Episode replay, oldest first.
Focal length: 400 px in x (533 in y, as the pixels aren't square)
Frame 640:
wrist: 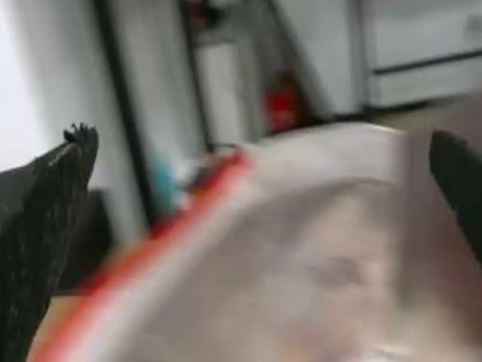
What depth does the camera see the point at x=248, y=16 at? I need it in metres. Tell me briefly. Roughly 2.26 meters.
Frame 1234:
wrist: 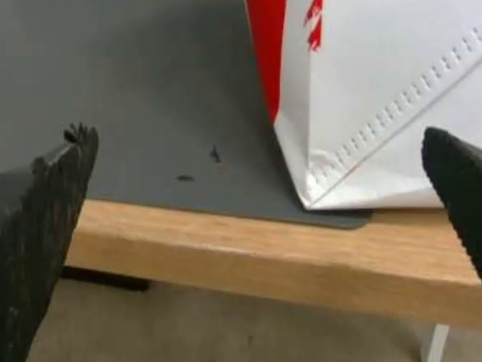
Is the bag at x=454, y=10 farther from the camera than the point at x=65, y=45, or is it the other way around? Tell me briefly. Probably the point at x=65, y=45.
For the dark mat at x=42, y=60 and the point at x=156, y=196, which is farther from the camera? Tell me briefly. The dark mat at x=42, y=60, by depth.
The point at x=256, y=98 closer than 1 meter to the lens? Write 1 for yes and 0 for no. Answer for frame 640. 0
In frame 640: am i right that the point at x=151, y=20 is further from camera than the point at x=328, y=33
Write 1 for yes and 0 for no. 0
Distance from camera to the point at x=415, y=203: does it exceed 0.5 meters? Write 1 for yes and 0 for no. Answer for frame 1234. 0
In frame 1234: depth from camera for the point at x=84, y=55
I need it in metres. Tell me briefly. Looks like 0.41 meters.
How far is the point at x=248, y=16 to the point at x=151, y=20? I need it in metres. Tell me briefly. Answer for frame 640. I get 1.20 meters.
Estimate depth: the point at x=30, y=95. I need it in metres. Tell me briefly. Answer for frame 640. It's roughly 0.72 meters from the lens.
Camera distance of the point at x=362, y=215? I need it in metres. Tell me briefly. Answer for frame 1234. Around 0.23 meters.
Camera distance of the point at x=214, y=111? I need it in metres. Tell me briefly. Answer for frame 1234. The depth is 0.31 meters.
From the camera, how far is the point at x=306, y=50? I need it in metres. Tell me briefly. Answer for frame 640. That's 2.76 meters.
